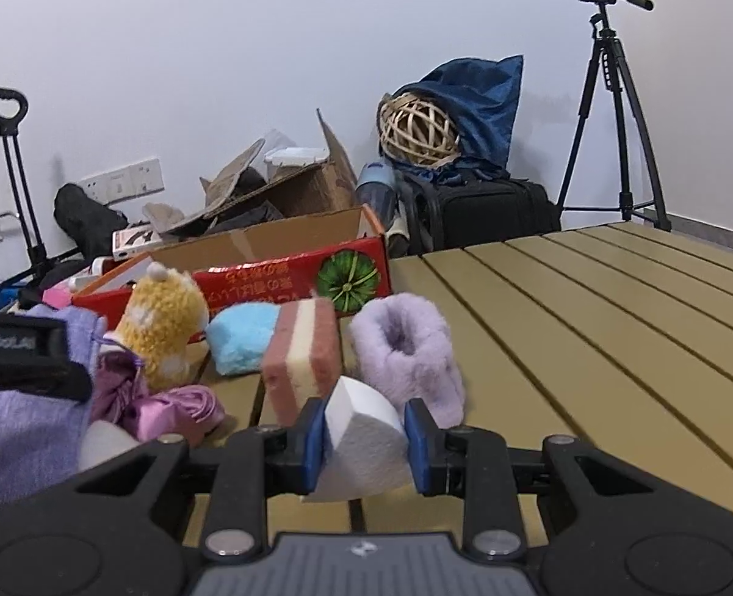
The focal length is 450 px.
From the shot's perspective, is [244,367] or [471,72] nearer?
[244,367]

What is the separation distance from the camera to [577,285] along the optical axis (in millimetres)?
407

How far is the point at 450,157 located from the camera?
96.8 cm

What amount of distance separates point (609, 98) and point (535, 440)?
1310 millimetres

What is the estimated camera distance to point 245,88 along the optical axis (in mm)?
1053

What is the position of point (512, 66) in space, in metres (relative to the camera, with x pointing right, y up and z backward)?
(0.331, 0.527, -0.900)

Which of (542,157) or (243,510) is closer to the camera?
(243,510)

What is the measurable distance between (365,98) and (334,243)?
637 mm

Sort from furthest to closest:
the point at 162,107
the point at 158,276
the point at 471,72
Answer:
the point at 162,107
the point at 471,72
the point at 158,276

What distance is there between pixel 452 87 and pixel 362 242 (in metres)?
0.719

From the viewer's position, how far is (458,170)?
3.142 ft

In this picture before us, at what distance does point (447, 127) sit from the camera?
0.953 metres

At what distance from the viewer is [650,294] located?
0.356m

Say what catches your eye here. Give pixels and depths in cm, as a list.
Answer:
- white foam wedge (362, 448): 11.7 cm

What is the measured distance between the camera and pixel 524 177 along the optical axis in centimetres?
119.6

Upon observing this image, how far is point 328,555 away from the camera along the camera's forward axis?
5.3cm

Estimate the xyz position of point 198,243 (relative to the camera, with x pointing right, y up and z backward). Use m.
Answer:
(-0.242, 0.078, -0.619)

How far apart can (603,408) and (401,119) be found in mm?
885
